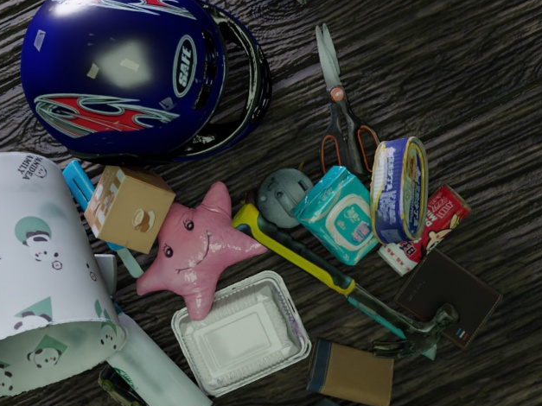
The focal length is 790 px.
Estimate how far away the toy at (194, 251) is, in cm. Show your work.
Edges: (229, 193), (137, 293)
Real size across the view: about 18.8 cm
Size in the image = sqrt((229 - 137)^2 + (293 - 193)^2) = 136 px
Depth = focal length * real size / size in the image = 790 * 18.8 / 136 = 109.2 cm
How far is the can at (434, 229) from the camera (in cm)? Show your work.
Edges: (389, 265), (459, 196)
Real size across the view: about 13.6 cm
Size in the image = sqrt((459 - 389)^2 + (265 - 196)^2) = 98 px
Depth = focal length * real size / size in the image = 790 * 13.6 / 98 = 109.6 cm
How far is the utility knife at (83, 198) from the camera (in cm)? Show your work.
Edges: (68, 164), (134, 278)
Real size across the view: about 18.9 cm
Size in the image = sqrt((134 - 68)^2 + (278 - 164)^2) = 132 px
Depth = focal length * real size / size in the image = 790 * 18.9 / 132 = 113.1 cm
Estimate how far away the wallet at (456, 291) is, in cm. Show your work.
Edges: (412, 271), (484, 323)
Real size across the view: about 12.3 cm
Size in the image = sqrt((484 - 412)^2 + (323 - 271)^2) = 89 px
Depth = focal length * real size / size in the image = 790 * 12.3 / 89 = 109.2 cm
